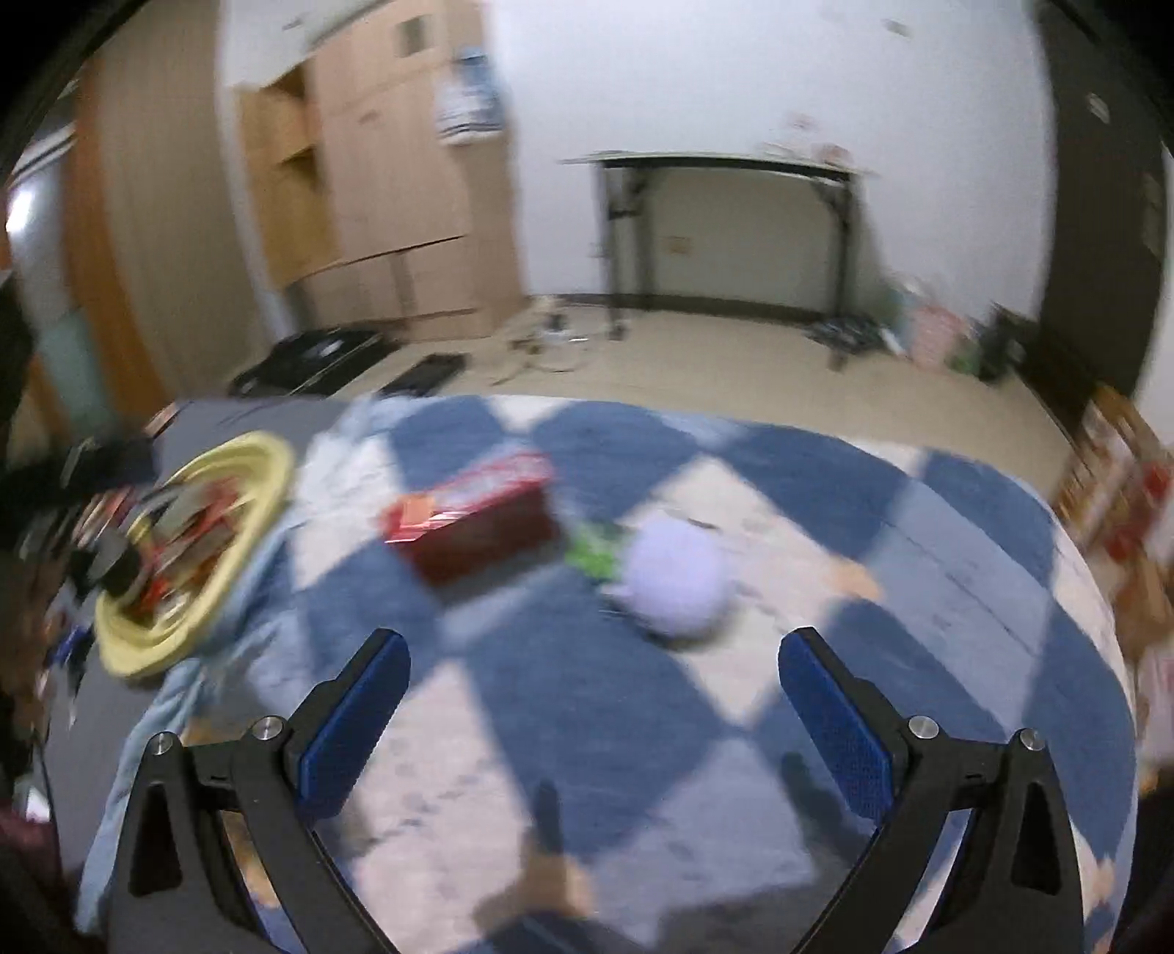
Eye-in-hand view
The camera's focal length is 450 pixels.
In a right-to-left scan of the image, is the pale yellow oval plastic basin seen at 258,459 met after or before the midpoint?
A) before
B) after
B
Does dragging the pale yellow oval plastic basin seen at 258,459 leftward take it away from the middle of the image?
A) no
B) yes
B
